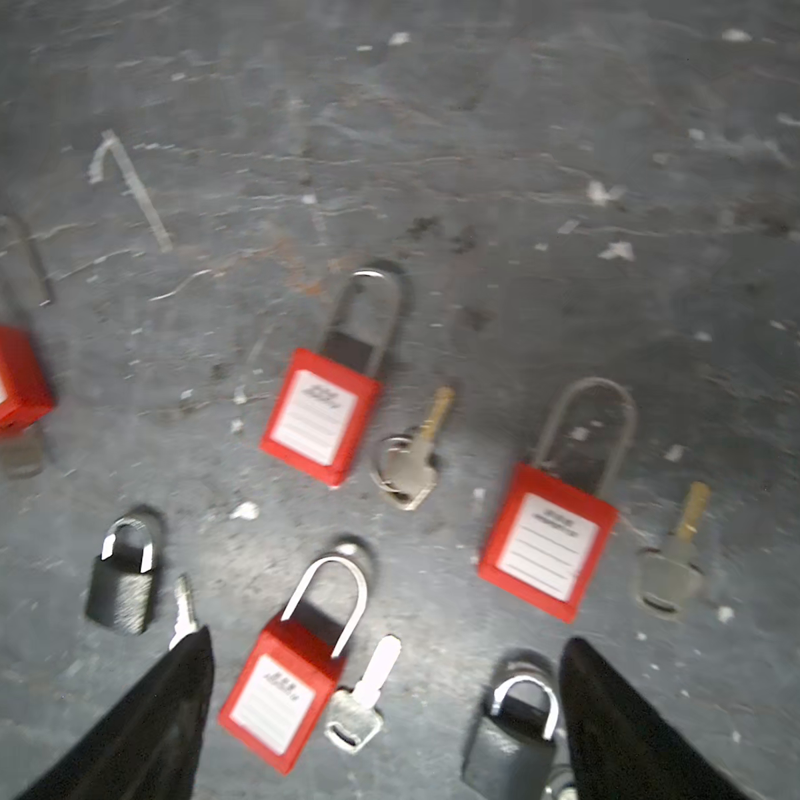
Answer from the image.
Say someone nudges the black padlock seen at x=121, y=590 straight away from the middle of the picture. Would it slide left or right?
left
If the camera had to dodge the red padlock seen at x=553, y=529, which way should it dodge, right or left?
left
If the black padlock seen at x=121, y=590 tows the red lock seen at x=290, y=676 behind it, which way is the pair heading in the image, right or left?
left
To slide the red lock toward the red padlock seen at x=553, y=529, which way do I push it, left or right, from the camera's view?
right
A caption banner slides in from one edge of the photo. From which edge, top or bottom, must it come to cover the red padlock seen at x=553, y=529 before the red lock?
top
